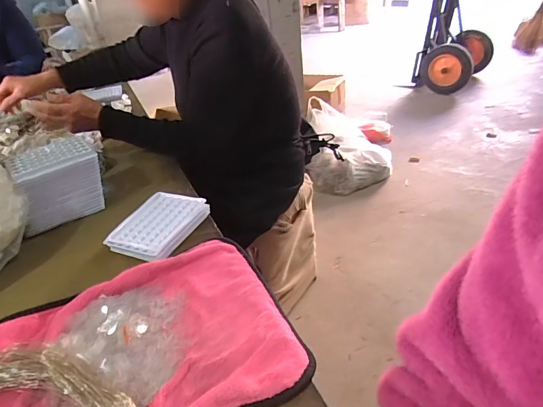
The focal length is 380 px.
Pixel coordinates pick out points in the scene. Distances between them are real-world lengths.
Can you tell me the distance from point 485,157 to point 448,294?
190.2 cm

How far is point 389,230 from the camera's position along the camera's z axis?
1.57 metres

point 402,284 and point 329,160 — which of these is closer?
point 402,284

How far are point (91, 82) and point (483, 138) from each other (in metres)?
1.91

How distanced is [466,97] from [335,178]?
49.40 inches

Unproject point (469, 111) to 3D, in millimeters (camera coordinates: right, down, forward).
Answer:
(1187, -554, 2338)

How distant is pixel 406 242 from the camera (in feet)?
4.97

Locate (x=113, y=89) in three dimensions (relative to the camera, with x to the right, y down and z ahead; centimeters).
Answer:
(-50.3, -36.1, 119.5)

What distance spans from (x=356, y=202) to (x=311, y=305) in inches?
23.96

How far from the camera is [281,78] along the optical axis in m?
0.89

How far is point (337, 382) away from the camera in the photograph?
109.4cm

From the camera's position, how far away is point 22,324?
0.43 meters

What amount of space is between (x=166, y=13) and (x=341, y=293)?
101.3 cm

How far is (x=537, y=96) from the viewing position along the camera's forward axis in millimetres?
2356

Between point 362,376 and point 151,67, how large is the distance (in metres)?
1.04

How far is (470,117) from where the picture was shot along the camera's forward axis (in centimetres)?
226.9

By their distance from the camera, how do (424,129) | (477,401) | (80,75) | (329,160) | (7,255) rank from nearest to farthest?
(477,401)
(7,255)
(80,75)
(329,160)
(424,129)

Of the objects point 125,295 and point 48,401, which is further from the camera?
point 125,295

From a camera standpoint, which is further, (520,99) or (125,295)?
(520,99)

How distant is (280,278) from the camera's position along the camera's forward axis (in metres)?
1.17

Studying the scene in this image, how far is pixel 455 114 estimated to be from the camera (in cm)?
230.6

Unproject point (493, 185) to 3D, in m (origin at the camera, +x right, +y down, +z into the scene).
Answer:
(0.991, -0.080, 1.748)

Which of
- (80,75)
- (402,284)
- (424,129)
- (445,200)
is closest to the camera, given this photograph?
(80,75)
